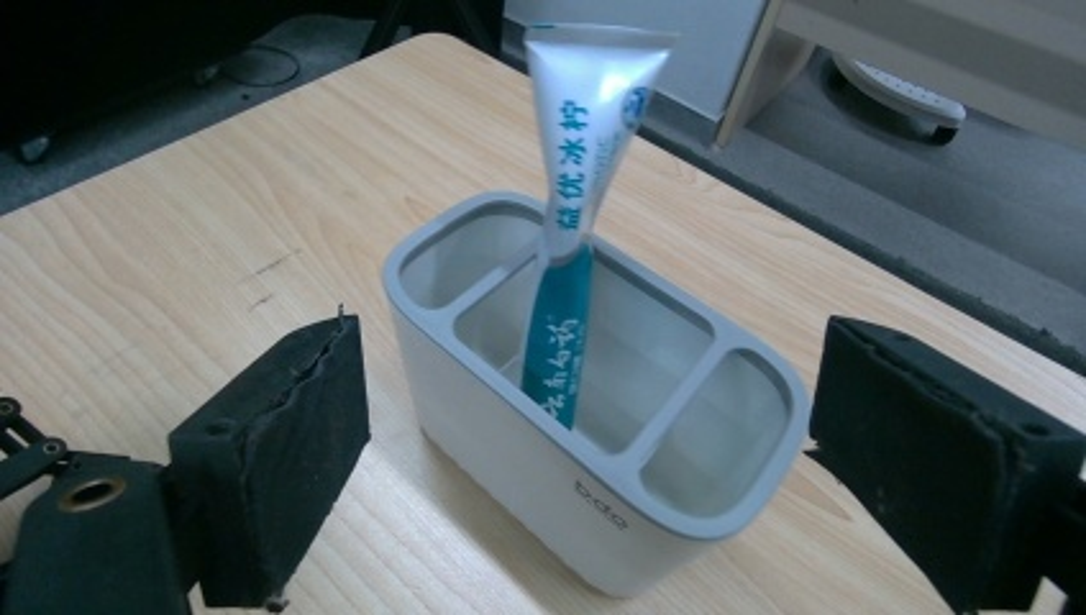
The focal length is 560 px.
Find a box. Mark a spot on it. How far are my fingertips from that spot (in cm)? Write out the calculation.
Where the fingertips would meet: at (586, 339), depth ≈ 11.2 cm
Box: at (631, 488), depth ≈ 16.0 cm
Ahead = object depth - fingertip depth = 16.0 - 11.2 = 4.8 cm
Right of the fingertips ≈ 1.7 cm
Down from the fingertips ≈ 4.6 cm
Straight-line distance = sqrt(ahead^2 + right^2 + down^2) = sqrt(4.8^2 + 1.7^2 + 4.6^2) = 6.9 cm
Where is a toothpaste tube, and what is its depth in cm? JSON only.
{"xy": [592, 62], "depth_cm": 15.5}
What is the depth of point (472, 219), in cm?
23.1
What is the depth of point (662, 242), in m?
0.384
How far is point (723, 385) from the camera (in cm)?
20.7
